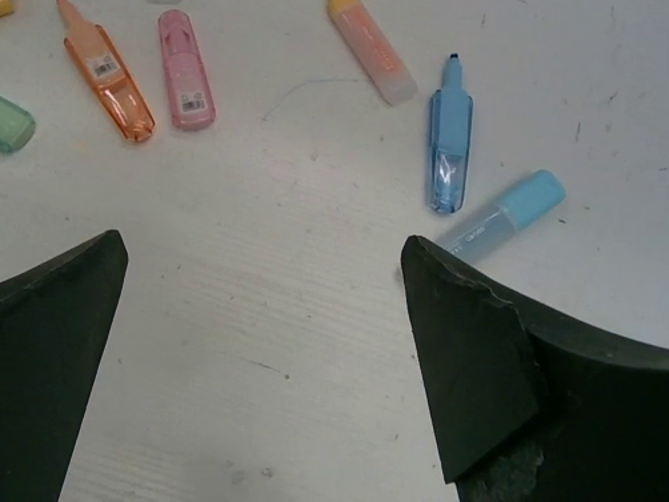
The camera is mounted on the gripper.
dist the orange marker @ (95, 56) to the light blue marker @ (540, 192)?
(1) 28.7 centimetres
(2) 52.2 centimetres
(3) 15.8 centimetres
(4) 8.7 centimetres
1
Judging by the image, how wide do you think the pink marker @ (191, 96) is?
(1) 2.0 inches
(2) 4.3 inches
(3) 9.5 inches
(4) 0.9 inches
4
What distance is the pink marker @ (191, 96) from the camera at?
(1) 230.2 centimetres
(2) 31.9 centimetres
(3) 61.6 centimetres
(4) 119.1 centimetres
2
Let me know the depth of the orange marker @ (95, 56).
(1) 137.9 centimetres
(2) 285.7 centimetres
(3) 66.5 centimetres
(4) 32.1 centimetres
4
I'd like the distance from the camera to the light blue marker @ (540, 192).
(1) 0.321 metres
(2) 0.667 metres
1
